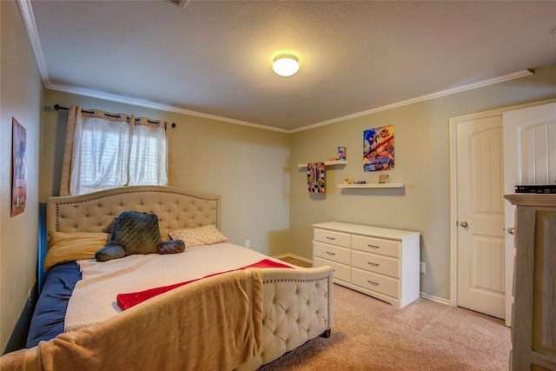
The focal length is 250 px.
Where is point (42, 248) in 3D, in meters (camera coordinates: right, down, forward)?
(-2.45, 0.66, 2.63)

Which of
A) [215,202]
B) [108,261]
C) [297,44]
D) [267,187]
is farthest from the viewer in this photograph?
[267,187]

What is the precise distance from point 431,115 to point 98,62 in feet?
11.3

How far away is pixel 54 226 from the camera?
257cm

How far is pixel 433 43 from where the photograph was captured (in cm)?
190

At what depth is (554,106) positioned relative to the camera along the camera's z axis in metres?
2.10

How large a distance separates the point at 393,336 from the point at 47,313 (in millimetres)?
2472

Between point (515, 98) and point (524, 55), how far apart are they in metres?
0.46

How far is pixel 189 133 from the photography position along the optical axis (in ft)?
12.0

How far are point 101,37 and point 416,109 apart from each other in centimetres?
320

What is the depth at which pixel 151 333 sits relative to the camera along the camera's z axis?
1.11 metres

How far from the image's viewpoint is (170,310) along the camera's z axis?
1.17m

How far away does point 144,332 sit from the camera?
3.56 ft

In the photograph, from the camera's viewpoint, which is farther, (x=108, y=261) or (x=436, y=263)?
(x=436, y=263)

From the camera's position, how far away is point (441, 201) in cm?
284

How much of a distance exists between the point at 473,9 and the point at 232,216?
3514 mm

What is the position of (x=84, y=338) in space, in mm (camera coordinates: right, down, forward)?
(-720, 569, 943)

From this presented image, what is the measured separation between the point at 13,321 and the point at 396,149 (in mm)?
3794

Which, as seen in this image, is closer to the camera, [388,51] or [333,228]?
[388,51]

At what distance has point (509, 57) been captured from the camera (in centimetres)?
209

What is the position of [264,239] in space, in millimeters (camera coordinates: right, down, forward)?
(-233, 933, 4387)

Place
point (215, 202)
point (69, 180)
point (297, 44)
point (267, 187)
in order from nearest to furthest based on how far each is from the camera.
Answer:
point (297, 44), point (69, 180), point (215, 202), point (267, 187)

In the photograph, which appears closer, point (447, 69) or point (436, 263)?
point (447, 69)
